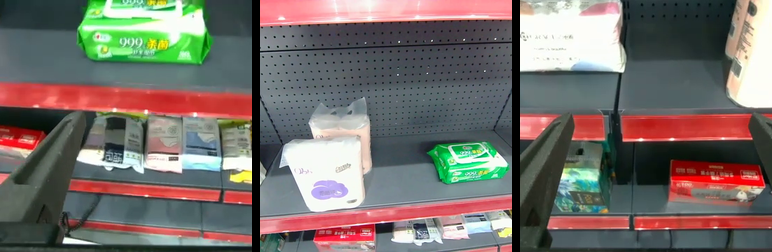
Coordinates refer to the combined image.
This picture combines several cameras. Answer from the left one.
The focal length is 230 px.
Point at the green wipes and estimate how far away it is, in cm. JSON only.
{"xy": [143, 31], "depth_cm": 33.3}
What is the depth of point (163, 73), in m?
0.356
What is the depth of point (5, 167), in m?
0.729
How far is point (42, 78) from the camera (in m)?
0.357
